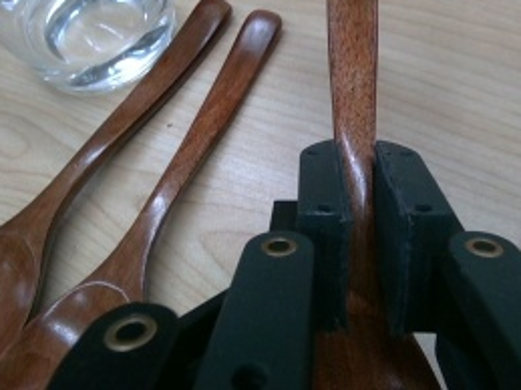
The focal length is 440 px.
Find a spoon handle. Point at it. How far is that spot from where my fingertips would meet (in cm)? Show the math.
Where the fingertips would meet: at (352, 174), depth ≈ 11.2 cm
Spoon handle: at (182, 57), depth ≈ 17.6 cm
Forward = object depth - fingertip depth = 17.6 - 11.2 = 6.4 cm
Right of the fingertips ≈ -6.4 cm
Down from the fingertips ≈ -4.3 cm
Straight-line distance = √(forward² + right² + down²) = √(6.4² + (-6.4)² + (-4.3)²) = 10.0 cm
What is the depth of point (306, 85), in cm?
17.4
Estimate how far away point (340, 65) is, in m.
0.098
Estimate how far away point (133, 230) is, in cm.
14.1
